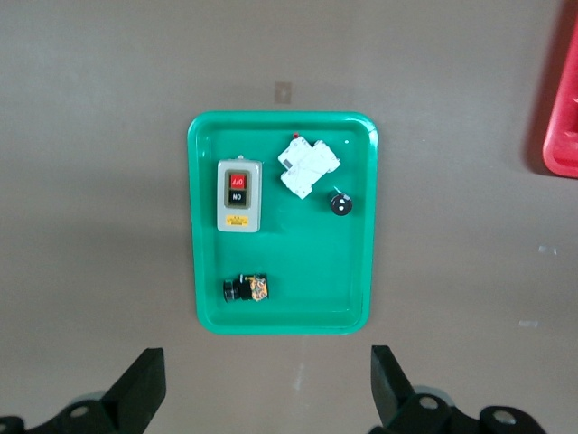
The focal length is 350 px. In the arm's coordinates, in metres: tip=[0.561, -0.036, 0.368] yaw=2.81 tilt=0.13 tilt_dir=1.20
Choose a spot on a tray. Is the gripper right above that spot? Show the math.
Tray: pixel (313, 253)
Going straight down, the gripper lands at: (286, 207)
Gap right in the picture ≈ 0.042 m
Gap up in the picture ≈ -0.072 m
Picture right, in the arm's axes = (cos(yaw), sin(yaw)) = (cos(2.81), sin(2.81)) = (-0.946, 0.326)
Picture up, in the arm's axes = (-sin(yaw), cos(yaw)) = (-0.326, -0.946)
Move = gap right × picture right + gap up × picture up = 0.042 × (-0.946, 0.326) + (-0.072) × (-0.326, -0.946) = (-0.016, 0.082) m
New position = tip + move = (0.561, -0.036) + (-0.016, 0.082) = (0.545, 0.046) m
Length of the move = √((-0.016)² + 0.082²) = 0.084 m
Lined up (within 0.02 m)? 0.084 ≥ 0.02, so no
